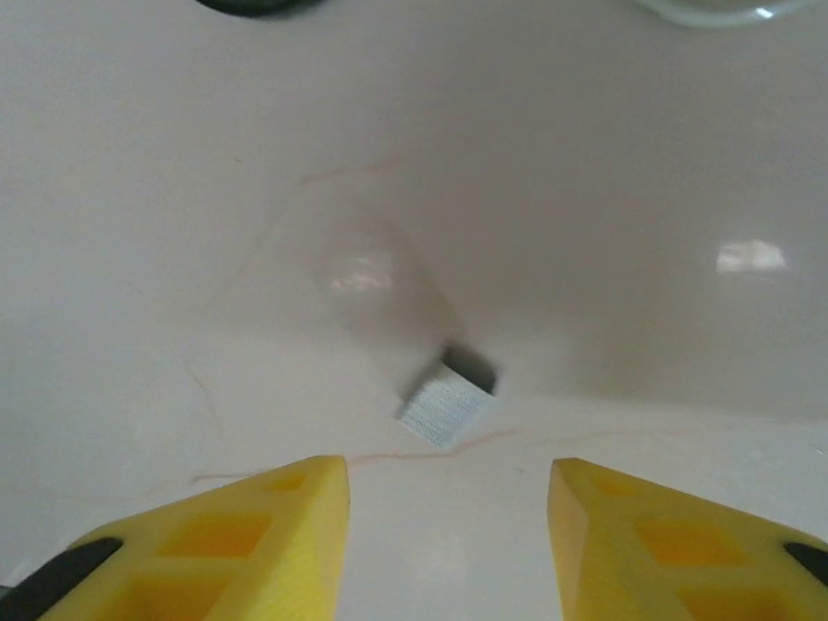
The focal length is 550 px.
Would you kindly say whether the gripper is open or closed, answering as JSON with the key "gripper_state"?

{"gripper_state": "open"}

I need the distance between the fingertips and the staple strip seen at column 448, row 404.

~2.4cm

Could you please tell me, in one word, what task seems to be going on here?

Grasping

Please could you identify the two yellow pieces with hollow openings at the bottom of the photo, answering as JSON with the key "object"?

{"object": "gripper fingers"}

